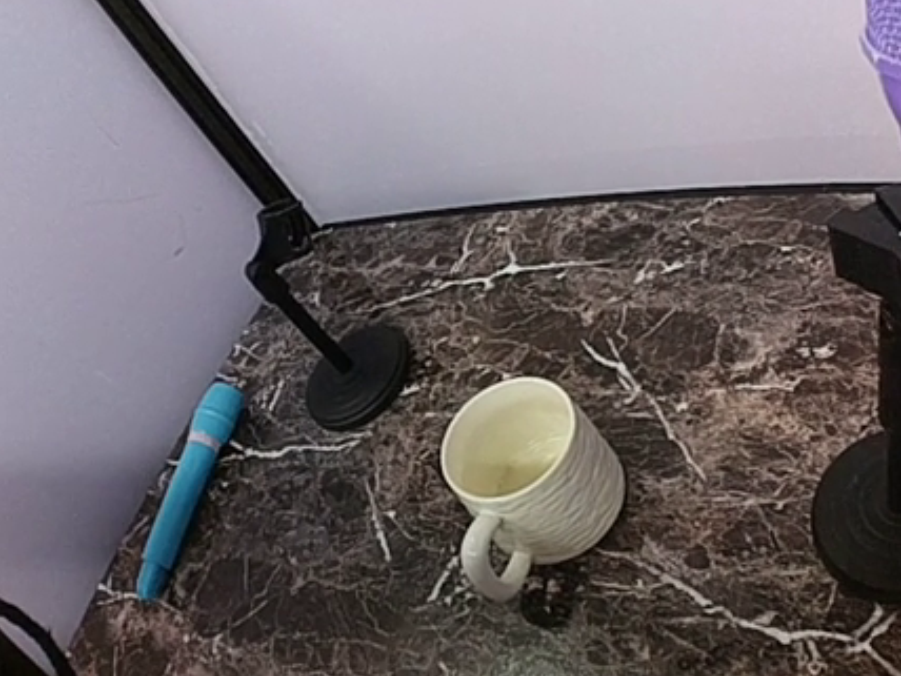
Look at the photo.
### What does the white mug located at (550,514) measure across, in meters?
0.09 meters

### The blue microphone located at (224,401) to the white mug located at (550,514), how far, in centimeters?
42 centimeters

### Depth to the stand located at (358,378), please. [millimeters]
651 millimeters

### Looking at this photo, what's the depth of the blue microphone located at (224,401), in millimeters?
696 millimeters

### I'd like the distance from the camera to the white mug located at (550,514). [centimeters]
42 centimeters

